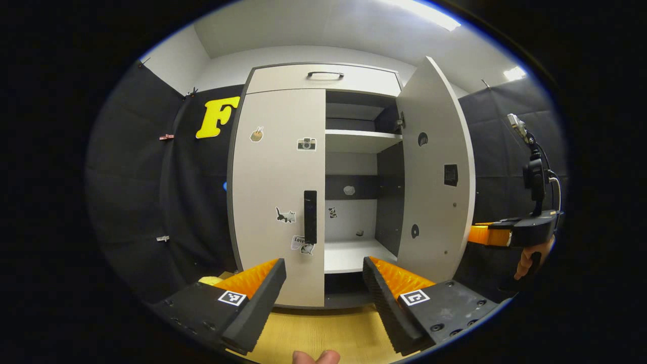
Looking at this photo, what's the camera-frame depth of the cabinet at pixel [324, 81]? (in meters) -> The depth is 0.421 m.
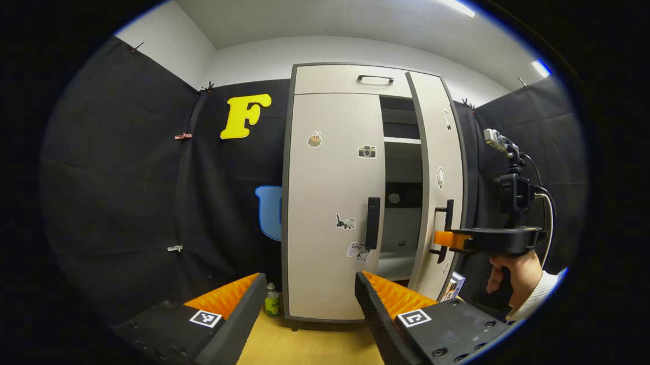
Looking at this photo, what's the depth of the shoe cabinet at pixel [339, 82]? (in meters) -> The depth is 0.510 m.
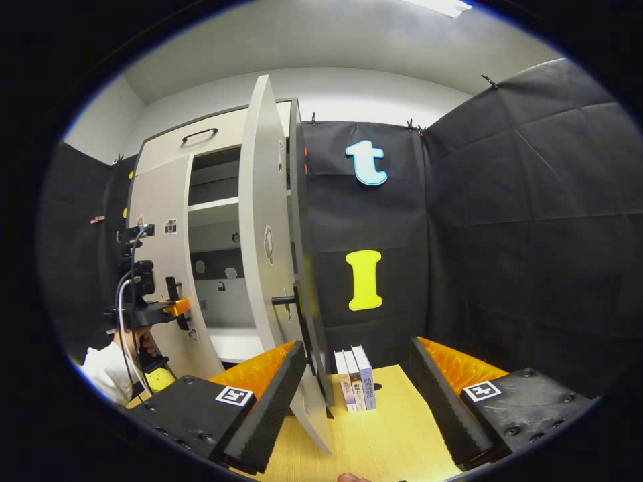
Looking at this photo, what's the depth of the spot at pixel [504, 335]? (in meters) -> The depth is 0.240 m.
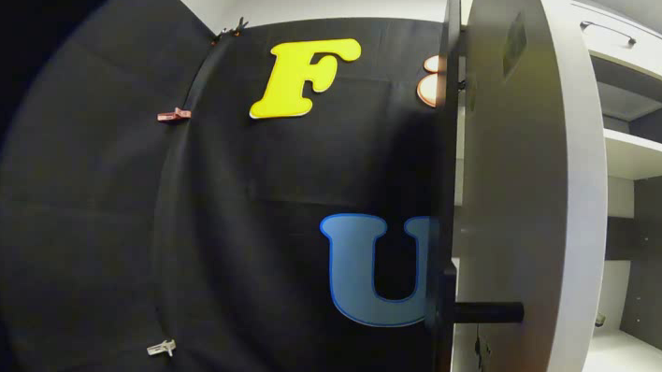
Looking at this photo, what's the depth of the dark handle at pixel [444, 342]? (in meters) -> The depth is 0.089 m.
